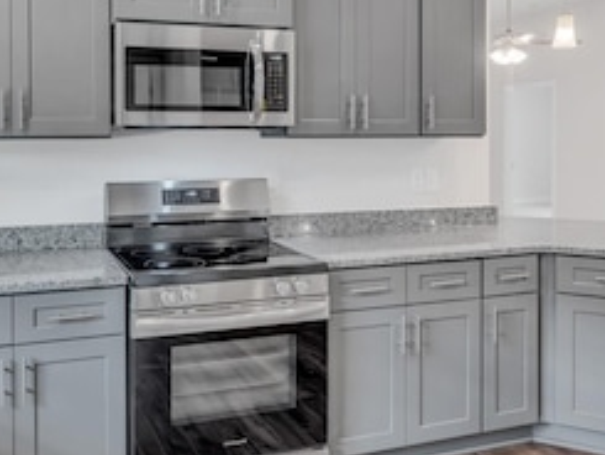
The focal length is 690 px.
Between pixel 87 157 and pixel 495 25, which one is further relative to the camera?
pixel 495 25

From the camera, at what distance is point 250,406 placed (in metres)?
2.72

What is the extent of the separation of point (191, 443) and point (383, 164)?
1.76m

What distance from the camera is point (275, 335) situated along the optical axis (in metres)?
2.72

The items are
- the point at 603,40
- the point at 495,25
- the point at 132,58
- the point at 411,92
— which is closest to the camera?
the point at 132,58

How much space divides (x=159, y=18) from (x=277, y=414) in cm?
161

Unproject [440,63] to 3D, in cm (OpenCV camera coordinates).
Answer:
(66, -82, 342)

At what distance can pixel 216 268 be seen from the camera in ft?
8.45

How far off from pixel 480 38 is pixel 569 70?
5.91 m

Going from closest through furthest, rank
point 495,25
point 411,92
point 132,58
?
point 132,58, point 411,92, point 495,25

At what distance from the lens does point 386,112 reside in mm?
3309

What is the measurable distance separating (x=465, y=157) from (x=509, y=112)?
22.2ft

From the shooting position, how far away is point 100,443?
252 cm

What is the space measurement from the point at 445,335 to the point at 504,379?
40cm

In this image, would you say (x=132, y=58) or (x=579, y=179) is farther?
(x=579, y=179)

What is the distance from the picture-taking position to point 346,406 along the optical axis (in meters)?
3.00

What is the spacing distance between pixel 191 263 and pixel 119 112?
2.15ft

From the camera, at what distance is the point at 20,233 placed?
2860mm

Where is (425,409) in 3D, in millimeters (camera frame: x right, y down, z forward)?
(500, 747, 3179)

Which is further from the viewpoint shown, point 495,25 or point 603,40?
point 495,25

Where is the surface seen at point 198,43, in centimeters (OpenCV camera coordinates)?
(-43, -76, 272)

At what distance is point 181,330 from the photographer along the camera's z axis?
252 centimetres

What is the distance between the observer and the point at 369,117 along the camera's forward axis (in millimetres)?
3266
